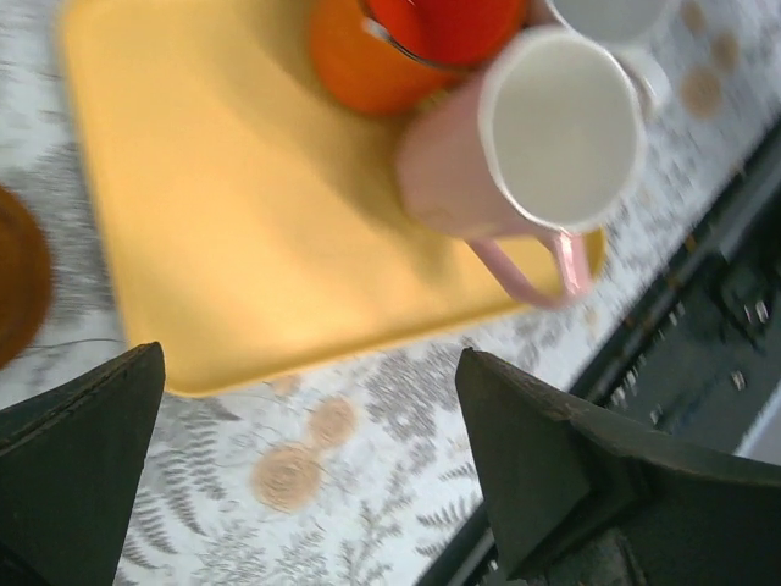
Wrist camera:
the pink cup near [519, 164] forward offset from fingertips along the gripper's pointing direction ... 11 cm
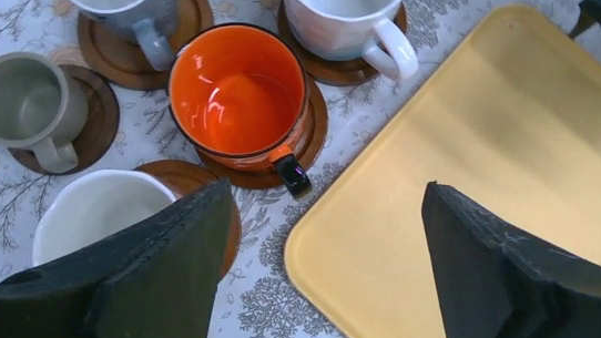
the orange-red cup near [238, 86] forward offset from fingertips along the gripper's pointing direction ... 19 cm
